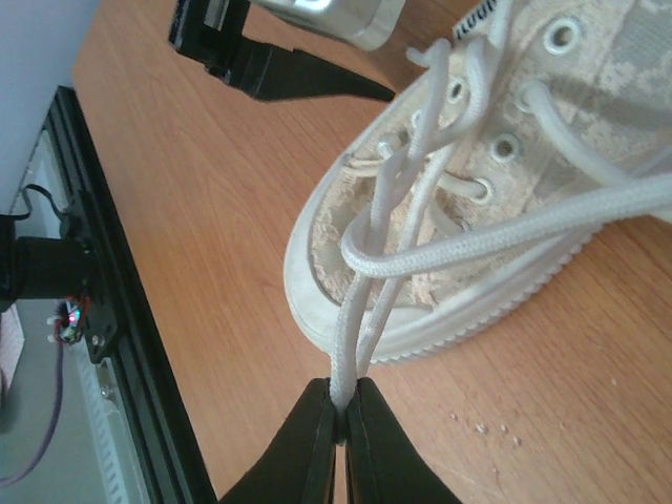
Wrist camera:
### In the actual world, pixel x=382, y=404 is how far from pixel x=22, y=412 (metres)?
around 0.665 metres

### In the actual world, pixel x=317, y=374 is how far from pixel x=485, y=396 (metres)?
around 0.096 metres

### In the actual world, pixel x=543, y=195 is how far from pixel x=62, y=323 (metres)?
around 0.510 metres

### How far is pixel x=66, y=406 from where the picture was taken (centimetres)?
around 45.6 centimetres

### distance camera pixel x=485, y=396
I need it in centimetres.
around 17.8 centimetres

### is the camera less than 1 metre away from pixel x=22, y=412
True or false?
true

